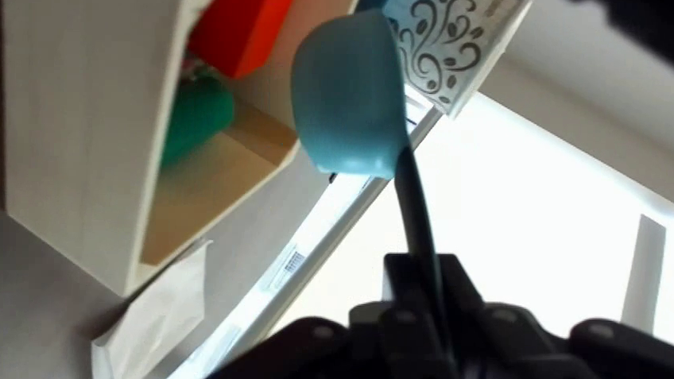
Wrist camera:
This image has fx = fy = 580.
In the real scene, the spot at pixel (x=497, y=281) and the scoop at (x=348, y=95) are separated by 1.364 metres, point to point.
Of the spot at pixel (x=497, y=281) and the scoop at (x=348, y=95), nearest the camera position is the scoop at (x=348, y=95).
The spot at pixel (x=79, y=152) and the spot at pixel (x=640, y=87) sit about 1.987 metres from each other.
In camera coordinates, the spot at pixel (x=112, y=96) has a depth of 0.171 metres.
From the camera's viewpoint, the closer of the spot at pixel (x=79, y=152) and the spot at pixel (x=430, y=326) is the spot at pixel (x=430, y=326).
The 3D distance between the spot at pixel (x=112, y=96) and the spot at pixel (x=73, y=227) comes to 0.066 metres.
